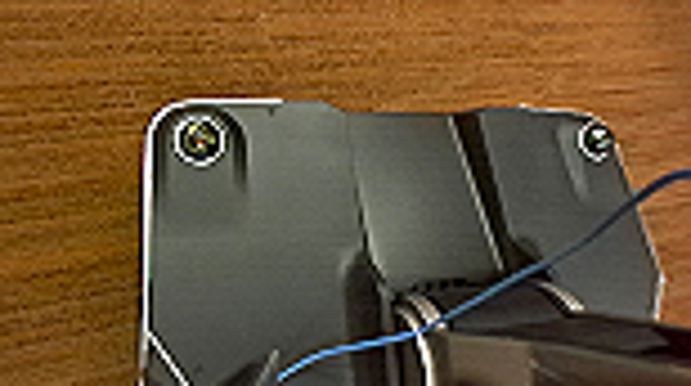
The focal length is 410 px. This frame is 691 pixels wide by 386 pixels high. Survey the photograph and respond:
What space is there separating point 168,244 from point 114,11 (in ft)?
1.785

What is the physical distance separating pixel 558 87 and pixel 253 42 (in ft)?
2.375

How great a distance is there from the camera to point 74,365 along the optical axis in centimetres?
60.5

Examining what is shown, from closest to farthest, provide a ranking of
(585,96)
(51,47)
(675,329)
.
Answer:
(675,329), (51,47), (585,96)

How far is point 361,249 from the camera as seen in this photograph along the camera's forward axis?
0.450 meters

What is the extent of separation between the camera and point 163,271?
0.397 metres

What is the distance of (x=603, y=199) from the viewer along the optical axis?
23.38 inches

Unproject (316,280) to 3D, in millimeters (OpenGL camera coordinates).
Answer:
(-31, -93, -428)

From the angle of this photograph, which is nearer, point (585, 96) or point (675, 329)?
point (675, 329)

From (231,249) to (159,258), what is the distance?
0.070 meters

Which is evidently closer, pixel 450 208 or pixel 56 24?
pixel 450 208

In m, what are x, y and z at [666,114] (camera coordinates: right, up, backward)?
(0.842, 0.206, -1.099)

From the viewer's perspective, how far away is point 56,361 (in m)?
0.599

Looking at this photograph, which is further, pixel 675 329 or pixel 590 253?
pixel 590 253

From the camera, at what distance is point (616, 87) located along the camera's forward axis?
1.061 metres

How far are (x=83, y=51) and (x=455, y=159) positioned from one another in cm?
64.9

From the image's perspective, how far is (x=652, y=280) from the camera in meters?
0.584

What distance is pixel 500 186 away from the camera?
0.545m

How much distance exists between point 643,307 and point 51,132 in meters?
0.930

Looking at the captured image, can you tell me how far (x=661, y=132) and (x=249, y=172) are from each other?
1131 mm

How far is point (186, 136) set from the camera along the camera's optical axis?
43.1 cm

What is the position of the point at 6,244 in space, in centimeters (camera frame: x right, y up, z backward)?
(-52.2, -8.0, -60.8)

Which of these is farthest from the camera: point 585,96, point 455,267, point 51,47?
point 585,96
